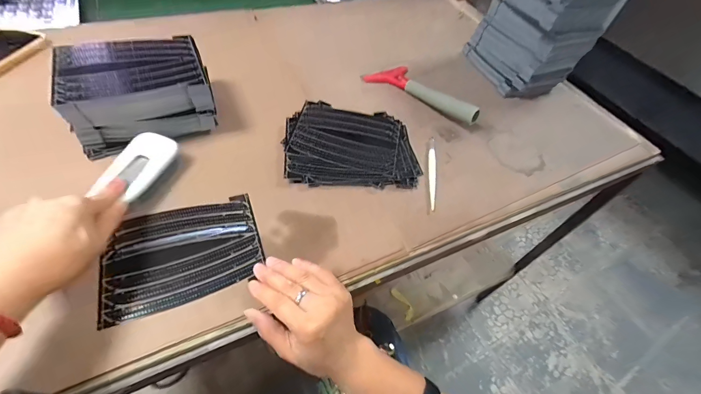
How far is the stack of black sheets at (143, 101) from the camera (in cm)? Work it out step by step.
Endpoints: (50, 98), (213, 98)
Actual size ~ 21.7 cm
Size in pixels = 213 - 50 = 163 px
Focal length ~ 320 px
Distance = focal length * actual size / size in pixels = 320 * 21.7 / 163 = 42.6 cm
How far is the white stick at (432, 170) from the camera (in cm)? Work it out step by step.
Endpoints: (432, 138), (432, 212)
Actual size ~ 11.0 cm
Size in pixels = 212 - 138 = 74 px
Distance = focal length * actual size / size in pixels = 320 * 11.0 / 74 = 47.6 cm
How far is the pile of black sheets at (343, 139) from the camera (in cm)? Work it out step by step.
Endpoints: (282, 144), (412, 147)
Actual size ~ 19.7 cm
Size in pixels = sqrt((412 - 282)**2 + (147 - 144)**2) = 130 px
Distance = focal length * actual size / size in pixels = 320 * 19.7 / 130 = 48.5 cm
